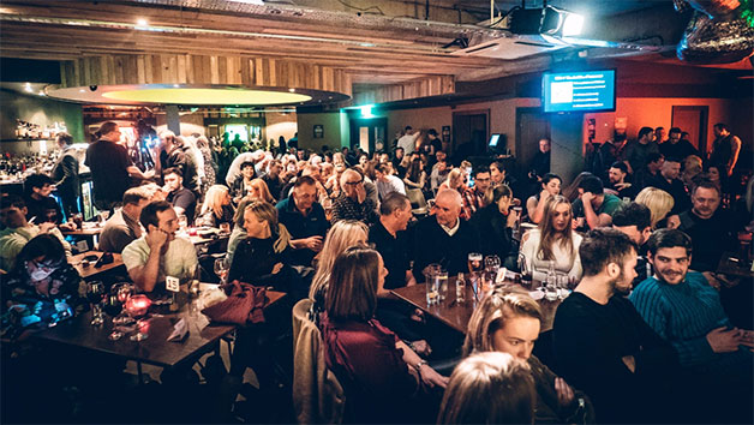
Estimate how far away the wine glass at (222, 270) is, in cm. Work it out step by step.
Edge pixels: (216, 259), (225, 283)
True size ≈ 19.3 cm
Apparent size = sqrt((225 - 216)^2 + (283 - 259)^2) = 26 px
Focal length ≈ 460 px
Distance from the camera = focal length * true size / apparent size = 460 * 19.3 / 26 = 341.5 cm
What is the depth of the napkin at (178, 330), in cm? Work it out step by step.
Edge pixels: (184, 318), (172, 341)
True size ≈ 14.4 cm
Apparent size = sqrt((184 - 172)^2 + (341 - 318)^2) = 26 px
Distance from the camera = focal length * true size / apparent size = 460 * 14.4 / 26 = 254.8 cm
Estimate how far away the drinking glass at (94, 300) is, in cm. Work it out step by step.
Edge pixels: (95, 280), (95, 325)
True size ≈ 28.1 cm
Apparent size = 325 - 280 = 45 px
Distance from the camera = focal length * true size / apparent size = 460 * 28.1 / 45 = 287.2 cm
